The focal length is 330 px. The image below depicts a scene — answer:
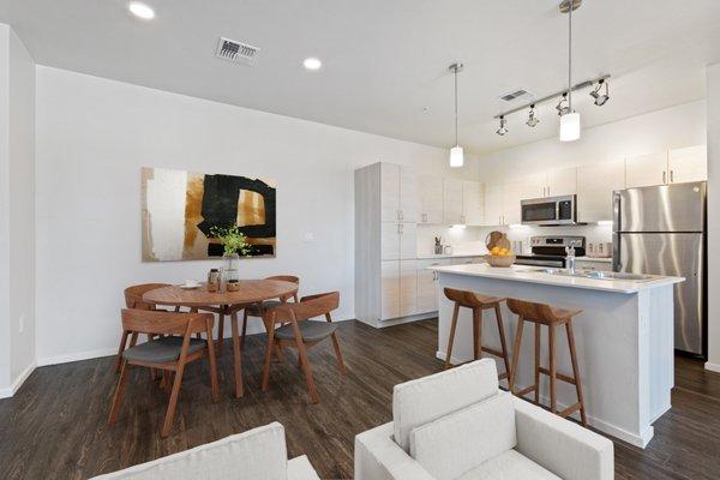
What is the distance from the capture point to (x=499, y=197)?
5.80 metres

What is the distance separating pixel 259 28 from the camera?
101 inches

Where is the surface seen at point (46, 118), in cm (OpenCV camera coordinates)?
(-297, -115, 313)

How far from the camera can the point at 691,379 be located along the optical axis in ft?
9.54

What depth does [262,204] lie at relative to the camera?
4.19 metres

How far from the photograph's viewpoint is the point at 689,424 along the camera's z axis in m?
2.21

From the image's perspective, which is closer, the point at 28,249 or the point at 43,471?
the point at 43,471

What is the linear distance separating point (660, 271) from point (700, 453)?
2.34 meters

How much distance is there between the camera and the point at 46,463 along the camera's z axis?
1.84m

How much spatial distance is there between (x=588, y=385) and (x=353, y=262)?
3236mm

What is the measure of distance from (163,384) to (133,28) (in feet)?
9.28

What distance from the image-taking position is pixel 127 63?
10.0 feet

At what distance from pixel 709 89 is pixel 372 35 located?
130 inches

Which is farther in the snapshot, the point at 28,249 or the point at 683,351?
the point at 683,351

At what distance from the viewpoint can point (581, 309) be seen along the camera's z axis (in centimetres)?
233

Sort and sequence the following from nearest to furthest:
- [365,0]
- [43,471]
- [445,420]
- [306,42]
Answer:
[445,420] → [43,471] → [365,0] → [306,42]

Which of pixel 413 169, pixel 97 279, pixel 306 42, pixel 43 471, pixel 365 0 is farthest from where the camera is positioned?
pixel 413 169

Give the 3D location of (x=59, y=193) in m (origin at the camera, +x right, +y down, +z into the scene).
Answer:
(-2.89, -0.44, 3.18)

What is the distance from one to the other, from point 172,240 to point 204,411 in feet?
6.59

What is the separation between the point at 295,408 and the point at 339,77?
9.93ft

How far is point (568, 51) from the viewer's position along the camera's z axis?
9.28 feet

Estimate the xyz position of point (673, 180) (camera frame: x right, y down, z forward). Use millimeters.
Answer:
(3591, -680, 3783)
